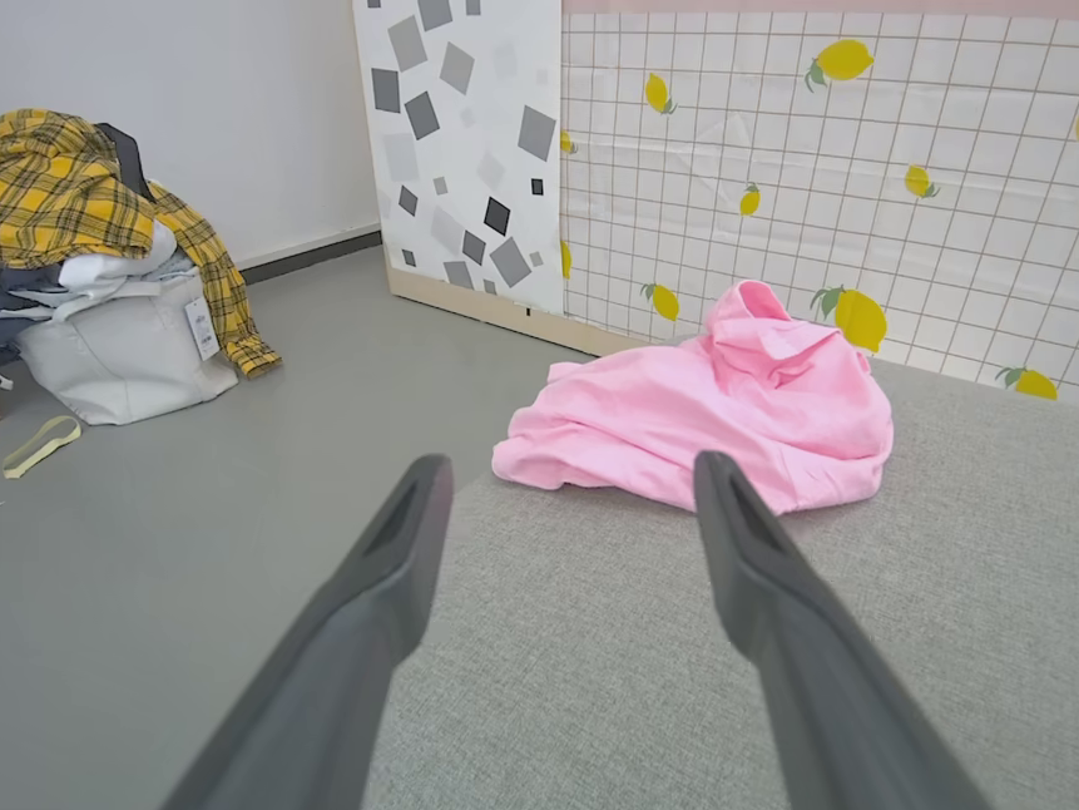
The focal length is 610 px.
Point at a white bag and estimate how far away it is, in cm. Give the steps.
Pixel: (124, 362)
Edges: (51, 394), (210, 322)
Size in the image = √((210 - 51)² + (394 - 322)²) = 175 px
Actual size ≈ 30.7 cm
Depth = focal length × actual size / size in the image = 610 × 30.7 / 175 = 107.0 cm
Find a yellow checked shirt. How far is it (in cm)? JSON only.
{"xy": [50, 189], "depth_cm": 90.9}
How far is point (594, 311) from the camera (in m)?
1.232
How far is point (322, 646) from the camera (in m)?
0.071
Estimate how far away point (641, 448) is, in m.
0.342
